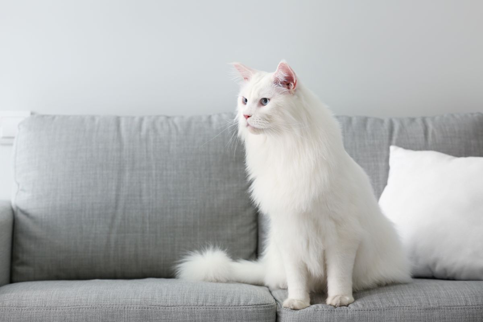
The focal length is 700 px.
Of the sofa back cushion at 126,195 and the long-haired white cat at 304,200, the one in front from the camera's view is the long-haired white cat.
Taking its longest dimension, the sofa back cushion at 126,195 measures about 66 centimetres.
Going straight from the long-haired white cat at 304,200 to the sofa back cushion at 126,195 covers 61 centimetres.
